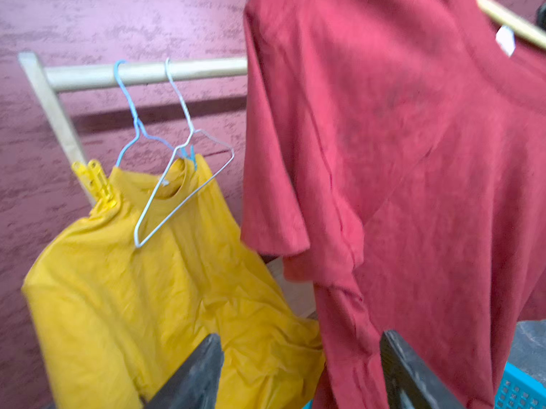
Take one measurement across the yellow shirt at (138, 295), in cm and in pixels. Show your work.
Actual size ≈ 42.6 cm
Opposite edges: (25, 295), (282, 295)
Size in pixels = 282 - 25 = 257 px
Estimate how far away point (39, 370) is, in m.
0.508
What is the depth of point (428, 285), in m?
0.252
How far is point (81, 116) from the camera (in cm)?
45.0
